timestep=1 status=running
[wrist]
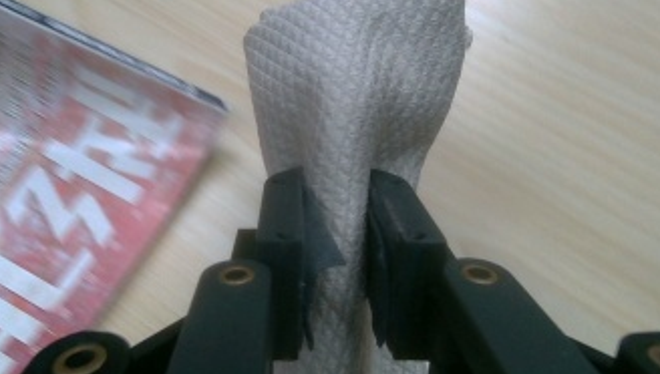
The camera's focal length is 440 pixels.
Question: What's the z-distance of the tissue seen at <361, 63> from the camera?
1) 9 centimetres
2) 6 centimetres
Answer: 1)

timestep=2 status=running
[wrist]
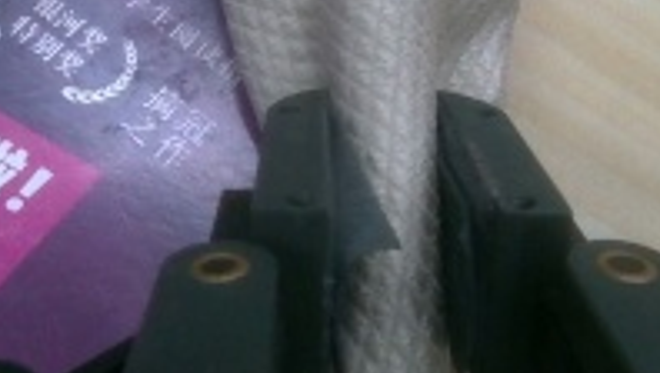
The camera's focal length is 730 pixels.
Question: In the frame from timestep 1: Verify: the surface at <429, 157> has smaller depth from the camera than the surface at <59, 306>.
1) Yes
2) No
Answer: 2)

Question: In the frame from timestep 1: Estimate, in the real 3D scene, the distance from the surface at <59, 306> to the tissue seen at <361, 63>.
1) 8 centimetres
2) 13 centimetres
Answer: 2)

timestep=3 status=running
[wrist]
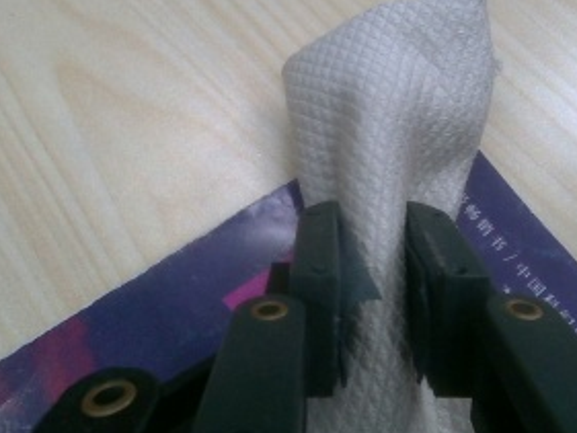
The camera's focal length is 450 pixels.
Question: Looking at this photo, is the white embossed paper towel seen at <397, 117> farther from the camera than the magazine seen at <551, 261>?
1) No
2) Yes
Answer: 1)

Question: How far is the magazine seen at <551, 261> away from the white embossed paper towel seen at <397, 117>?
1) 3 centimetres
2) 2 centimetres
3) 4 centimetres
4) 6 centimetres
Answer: 4)

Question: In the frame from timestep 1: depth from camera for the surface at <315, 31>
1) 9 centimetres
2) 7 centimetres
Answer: 1)

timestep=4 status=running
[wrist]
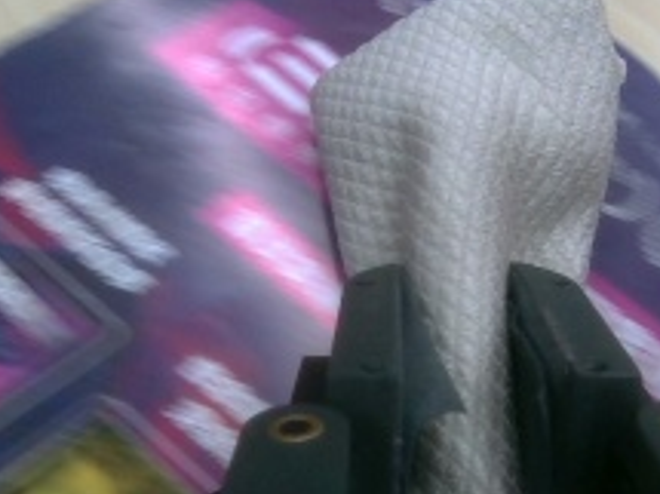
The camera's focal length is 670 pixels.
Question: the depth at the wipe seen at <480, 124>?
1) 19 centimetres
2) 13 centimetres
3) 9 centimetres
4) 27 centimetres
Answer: 3)

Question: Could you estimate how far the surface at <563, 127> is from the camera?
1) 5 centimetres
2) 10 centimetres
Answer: 2)

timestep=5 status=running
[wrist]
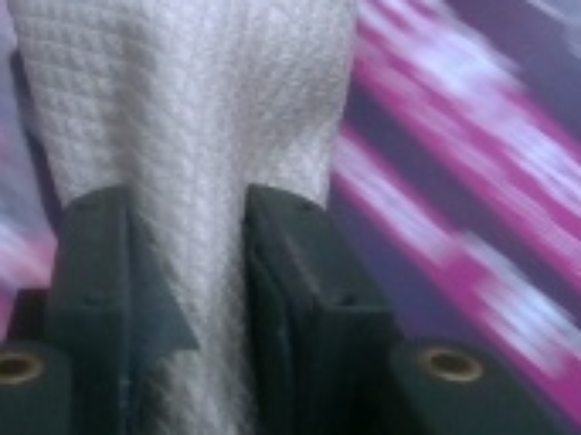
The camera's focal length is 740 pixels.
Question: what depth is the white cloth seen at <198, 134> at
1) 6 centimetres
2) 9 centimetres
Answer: 2)

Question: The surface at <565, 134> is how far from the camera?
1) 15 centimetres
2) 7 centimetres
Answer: 1)

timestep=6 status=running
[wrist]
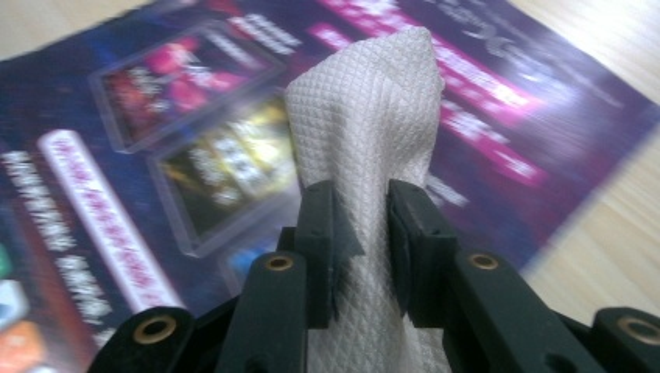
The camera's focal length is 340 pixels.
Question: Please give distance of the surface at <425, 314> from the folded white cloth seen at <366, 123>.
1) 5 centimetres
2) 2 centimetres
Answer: 1)

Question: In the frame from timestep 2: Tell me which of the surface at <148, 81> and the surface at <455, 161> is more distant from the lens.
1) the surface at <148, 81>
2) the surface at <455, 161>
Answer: 1)

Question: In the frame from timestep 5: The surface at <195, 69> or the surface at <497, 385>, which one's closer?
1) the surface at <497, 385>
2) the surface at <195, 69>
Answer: 1)

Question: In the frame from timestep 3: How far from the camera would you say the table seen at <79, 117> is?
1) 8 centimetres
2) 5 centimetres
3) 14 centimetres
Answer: 3)

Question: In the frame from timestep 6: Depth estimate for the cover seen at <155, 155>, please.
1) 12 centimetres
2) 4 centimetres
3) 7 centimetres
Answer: 1)

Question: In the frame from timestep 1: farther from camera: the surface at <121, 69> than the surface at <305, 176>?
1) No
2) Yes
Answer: 2)

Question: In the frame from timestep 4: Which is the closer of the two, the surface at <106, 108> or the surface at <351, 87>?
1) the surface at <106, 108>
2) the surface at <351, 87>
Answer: 2)

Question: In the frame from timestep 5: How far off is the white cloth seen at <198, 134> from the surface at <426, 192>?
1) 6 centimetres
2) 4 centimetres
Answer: 1)

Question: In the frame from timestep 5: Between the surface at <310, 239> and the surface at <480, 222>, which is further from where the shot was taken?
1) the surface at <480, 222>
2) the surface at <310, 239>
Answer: 1)

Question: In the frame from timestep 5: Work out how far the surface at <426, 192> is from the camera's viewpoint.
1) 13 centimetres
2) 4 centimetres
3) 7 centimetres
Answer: 1)

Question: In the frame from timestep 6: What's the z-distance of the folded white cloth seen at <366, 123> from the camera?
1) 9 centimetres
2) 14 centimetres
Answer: 1)

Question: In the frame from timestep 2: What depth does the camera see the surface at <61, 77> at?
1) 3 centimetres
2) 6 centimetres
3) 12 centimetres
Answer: 3)

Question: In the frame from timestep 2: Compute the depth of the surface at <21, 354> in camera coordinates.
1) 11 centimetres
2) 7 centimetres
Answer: 1)

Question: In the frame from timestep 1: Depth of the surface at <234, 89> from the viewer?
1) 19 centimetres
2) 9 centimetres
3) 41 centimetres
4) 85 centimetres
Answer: 1)

